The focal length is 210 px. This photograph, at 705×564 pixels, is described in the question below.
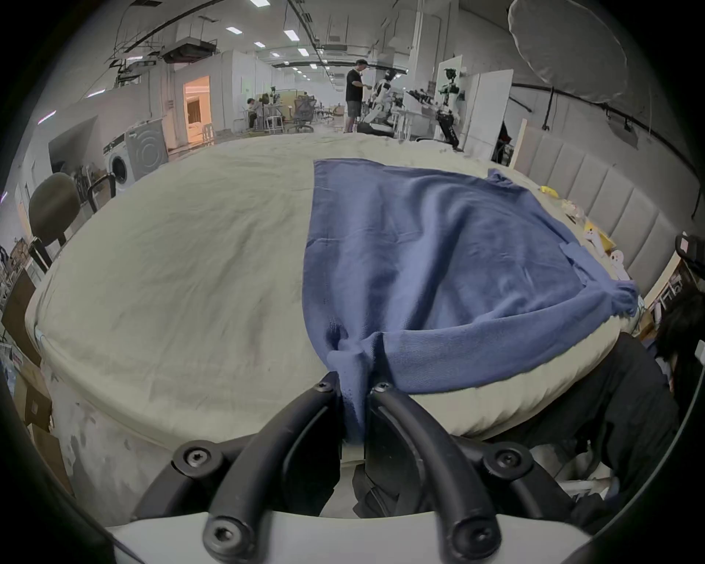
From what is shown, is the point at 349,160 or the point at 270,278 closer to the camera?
the point at 270,278

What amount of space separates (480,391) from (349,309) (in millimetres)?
103

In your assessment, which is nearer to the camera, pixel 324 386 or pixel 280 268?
pixel 324 386

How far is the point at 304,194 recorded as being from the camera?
0.27 m

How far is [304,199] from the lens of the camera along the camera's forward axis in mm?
258

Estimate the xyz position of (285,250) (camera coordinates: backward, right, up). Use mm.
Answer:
(-183, -61, 29)

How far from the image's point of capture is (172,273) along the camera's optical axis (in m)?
0.15

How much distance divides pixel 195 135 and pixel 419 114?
6.38m

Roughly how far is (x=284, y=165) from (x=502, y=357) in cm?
47.1

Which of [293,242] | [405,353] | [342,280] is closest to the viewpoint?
[405,353]

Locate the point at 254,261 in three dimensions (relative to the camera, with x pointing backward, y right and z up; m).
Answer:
(-0.170, -0.086, 0.019)

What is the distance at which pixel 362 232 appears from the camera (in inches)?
7.96

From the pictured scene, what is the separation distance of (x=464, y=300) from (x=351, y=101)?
14.223 feet

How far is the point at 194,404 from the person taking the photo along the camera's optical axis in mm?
86

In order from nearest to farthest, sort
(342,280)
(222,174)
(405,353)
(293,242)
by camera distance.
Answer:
(405,353)
(342,280)
(293,242)
(222,174)

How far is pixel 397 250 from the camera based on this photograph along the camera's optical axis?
0.624 feet

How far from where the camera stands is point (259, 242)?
0.624 ft

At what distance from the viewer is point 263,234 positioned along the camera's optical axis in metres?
0.20

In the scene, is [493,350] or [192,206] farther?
[192,206]

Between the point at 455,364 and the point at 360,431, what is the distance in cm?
6.8

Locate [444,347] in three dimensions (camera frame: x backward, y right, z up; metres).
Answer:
(-0.114, 0.055, -0.039)

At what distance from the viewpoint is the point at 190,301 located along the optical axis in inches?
5.25

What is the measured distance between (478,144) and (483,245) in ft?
11.23
